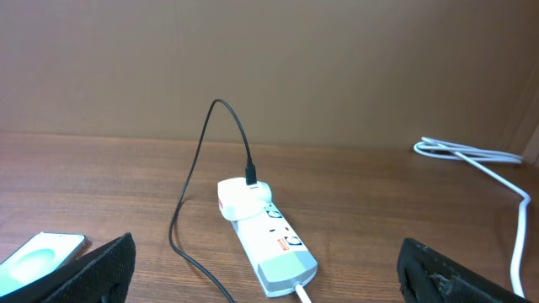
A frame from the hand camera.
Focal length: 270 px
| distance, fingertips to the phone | 35.2 centimetres |
